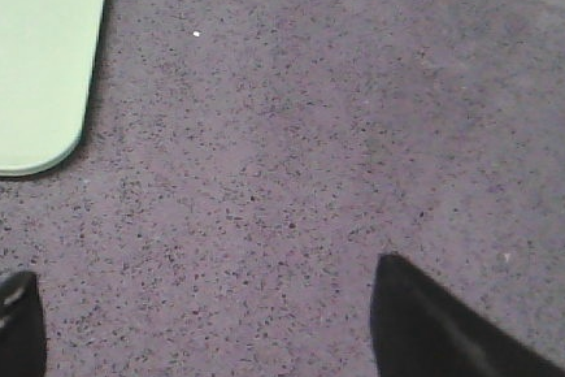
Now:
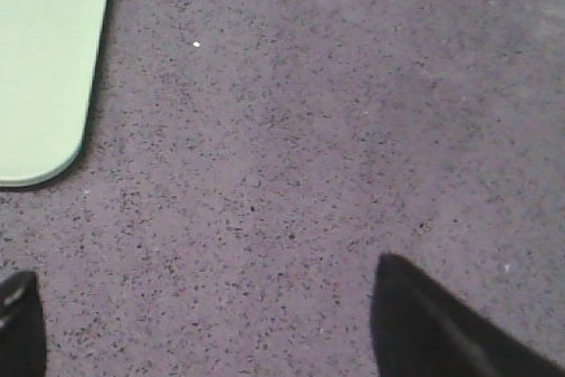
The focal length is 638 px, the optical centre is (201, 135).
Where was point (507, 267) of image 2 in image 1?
[507, 256]
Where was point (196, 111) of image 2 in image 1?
[196, 100]
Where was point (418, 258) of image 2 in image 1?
[419, 247]
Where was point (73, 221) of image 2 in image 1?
[73, 210]
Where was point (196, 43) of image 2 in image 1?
[196, 33]
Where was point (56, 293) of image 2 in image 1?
[56, 281]
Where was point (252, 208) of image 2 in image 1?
[252, 198]
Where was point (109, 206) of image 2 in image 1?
[109, 195]
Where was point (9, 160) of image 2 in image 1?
[9, 149]
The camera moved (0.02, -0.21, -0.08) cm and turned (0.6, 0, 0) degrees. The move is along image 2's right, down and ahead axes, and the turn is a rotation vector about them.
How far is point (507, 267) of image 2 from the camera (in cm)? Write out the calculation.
In image 1: (507, 256)
Lens distortion: small
Corrected for the turn = (507, 256) rotated by (-0.6, 0, 0) degrees = (508, 263)
Shift in y = 263 − 267 = -4 px, too small to triangulate
Depth by eye ≈ 34.1 cm
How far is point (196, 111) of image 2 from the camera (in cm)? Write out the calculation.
In image 1: (196, 100)
Lens distortion: small
Corrected for the turn = (196, 100) rotated by (-0.6, 0, 0) degrees = (196, 107)
Shift in y = 107 − 111 = -4 px, too small to triangulate
Depth by eye ≈ 40.8 cm
